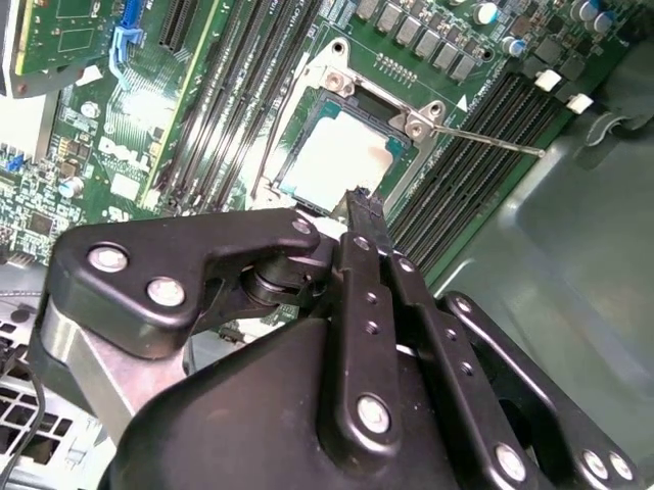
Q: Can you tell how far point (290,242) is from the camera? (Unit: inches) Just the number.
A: 4
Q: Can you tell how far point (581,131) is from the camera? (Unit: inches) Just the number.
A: 8
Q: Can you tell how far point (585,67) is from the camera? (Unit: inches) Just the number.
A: 8
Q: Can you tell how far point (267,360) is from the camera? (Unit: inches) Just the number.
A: 3
